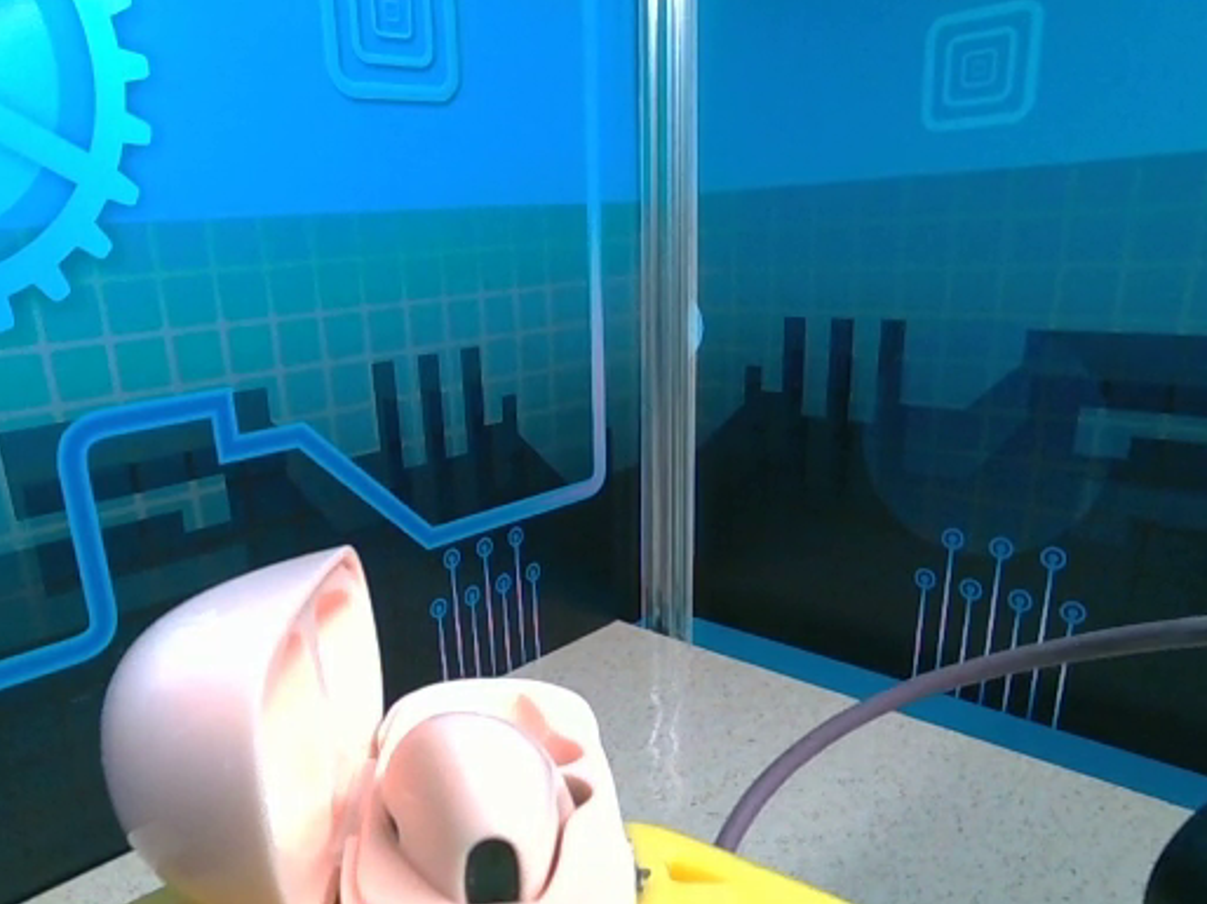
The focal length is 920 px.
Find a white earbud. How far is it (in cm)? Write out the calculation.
Location: (475, 799)
Endpoints: (380, 779), (557, 836)
Span in pixels = √((557 − 380)² + (836 − 779)²) = 186 px
Physical span ≈ 1.3 cm
Depth = focal length × physical span ÷ span in pixels = 920 × 1.3 ÷ 186 = 6.4 cm
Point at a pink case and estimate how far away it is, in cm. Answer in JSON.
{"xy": [252, 736], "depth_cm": 5.6}
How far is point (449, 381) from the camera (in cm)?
73.3
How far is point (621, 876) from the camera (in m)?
0.063
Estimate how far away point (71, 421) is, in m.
0.547
